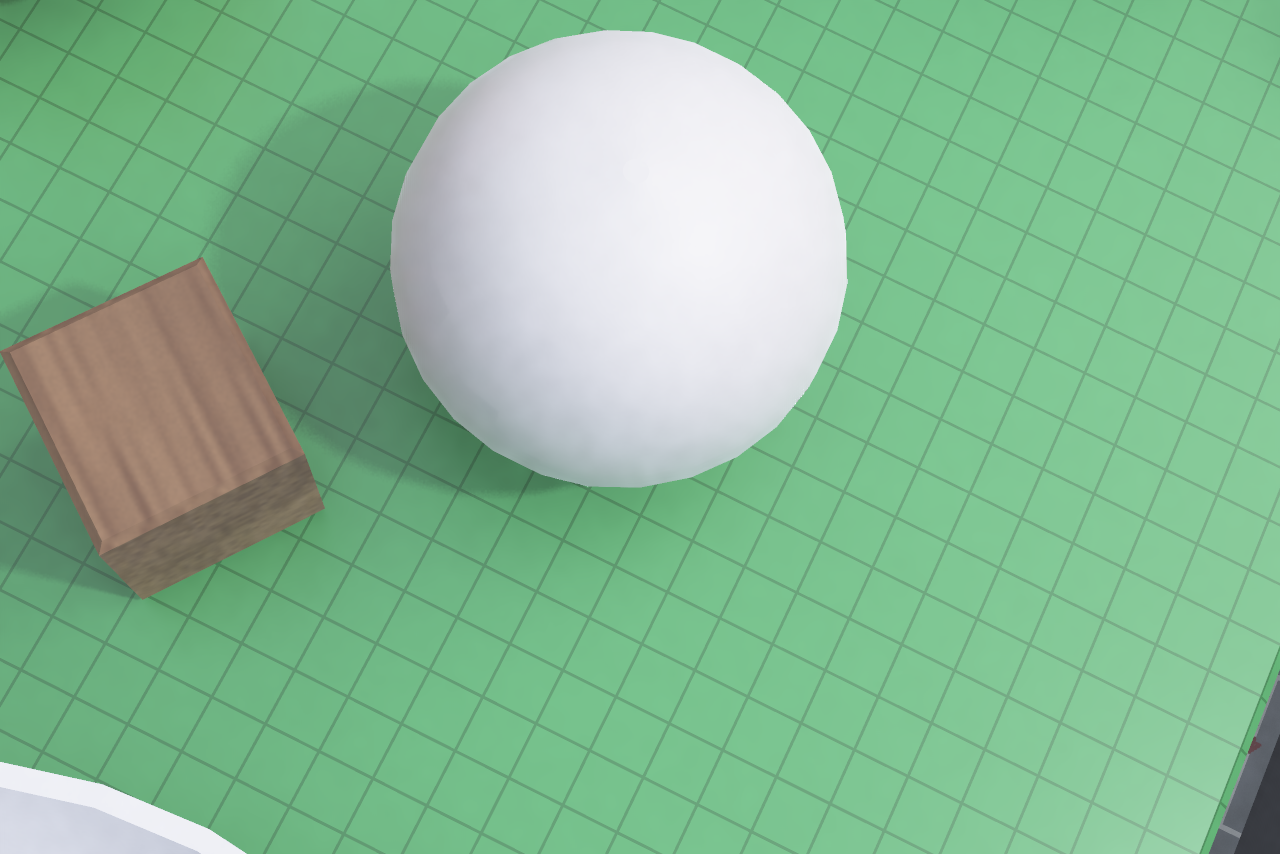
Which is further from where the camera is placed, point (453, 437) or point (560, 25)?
point (560, 25)

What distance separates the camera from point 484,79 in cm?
26.4

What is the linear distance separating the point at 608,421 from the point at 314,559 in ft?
0.22

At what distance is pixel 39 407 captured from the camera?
0.26m

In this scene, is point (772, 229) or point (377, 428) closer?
point (772, 229)

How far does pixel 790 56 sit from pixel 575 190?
94 mm

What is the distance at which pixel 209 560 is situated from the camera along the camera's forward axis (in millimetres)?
290

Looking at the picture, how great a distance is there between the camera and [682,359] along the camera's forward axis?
0.818ft

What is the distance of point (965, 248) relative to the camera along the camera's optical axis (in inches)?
12.55

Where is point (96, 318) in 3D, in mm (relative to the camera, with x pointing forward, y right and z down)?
(266, -77, -15)

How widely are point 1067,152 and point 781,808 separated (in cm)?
12.3

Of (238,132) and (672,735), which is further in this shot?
(238,132)

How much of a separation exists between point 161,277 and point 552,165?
6.2 centimetres

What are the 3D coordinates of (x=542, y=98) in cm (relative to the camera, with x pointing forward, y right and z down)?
(25.2, -1.3, -4.4)

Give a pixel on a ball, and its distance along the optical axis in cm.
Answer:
[618,259], 24.4 cm

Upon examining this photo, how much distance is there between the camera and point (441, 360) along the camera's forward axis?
26.1cm

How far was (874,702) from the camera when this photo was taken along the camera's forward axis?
29.7cm

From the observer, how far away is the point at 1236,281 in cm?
32.1
